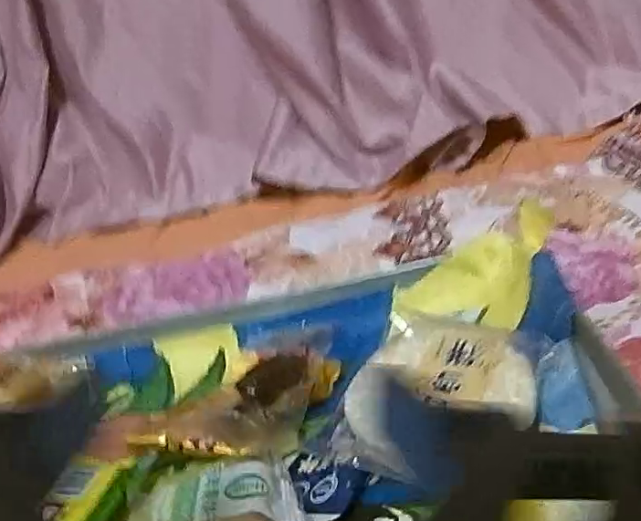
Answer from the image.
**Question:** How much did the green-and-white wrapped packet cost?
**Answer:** I can't tell its price from the photo.

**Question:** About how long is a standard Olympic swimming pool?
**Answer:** A standard Olympic swimming pool is 50 metres long.

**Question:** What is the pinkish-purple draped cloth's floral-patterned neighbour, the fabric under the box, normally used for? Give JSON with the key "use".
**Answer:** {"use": "covering a surface"}

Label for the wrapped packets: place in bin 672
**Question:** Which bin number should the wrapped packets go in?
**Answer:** Bin 672

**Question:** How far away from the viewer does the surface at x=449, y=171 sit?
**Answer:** 68 cm

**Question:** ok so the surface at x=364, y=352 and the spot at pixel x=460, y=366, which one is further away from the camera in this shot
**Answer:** The surface at x=364, y=352

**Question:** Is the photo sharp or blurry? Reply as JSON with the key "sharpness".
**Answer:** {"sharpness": "blurry"}

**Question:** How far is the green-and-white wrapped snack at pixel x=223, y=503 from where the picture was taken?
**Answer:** 21 cm

